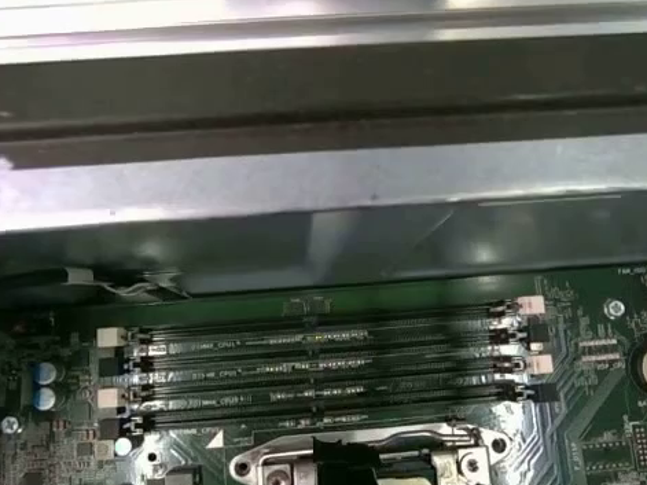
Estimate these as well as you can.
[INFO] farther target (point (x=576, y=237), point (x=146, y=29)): point (x=146, y=29)
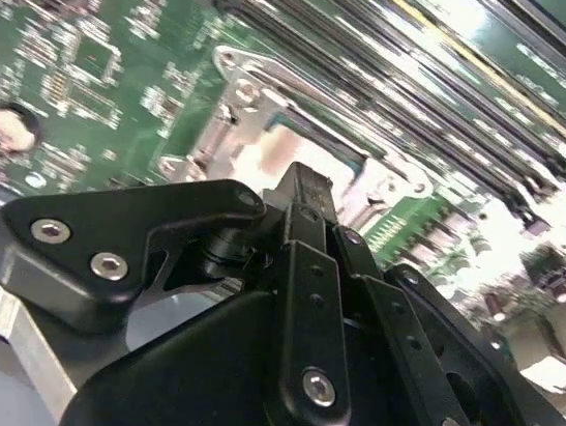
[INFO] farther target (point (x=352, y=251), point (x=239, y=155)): point (x=239, y=155)
